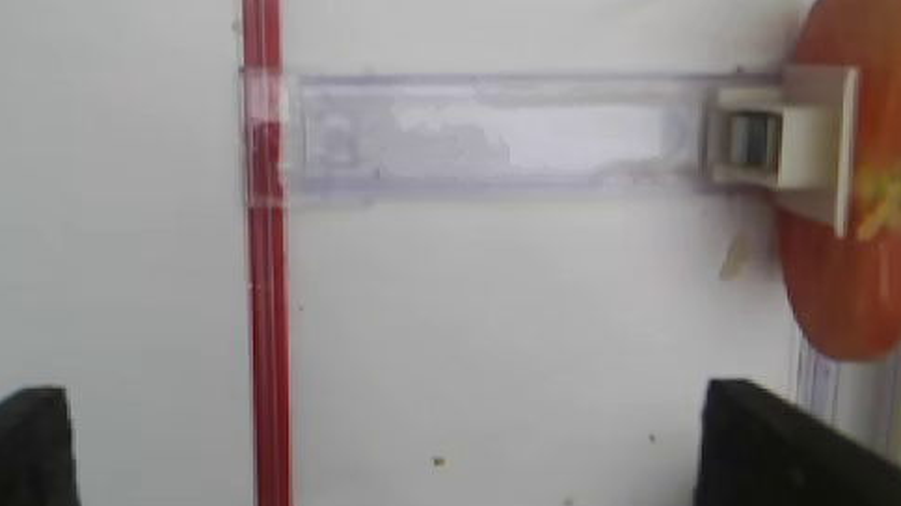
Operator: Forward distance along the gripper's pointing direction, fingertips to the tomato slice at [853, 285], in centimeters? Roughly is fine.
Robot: 10 cm
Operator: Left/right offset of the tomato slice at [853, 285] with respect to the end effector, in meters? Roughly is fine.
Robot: right by 0.11 m
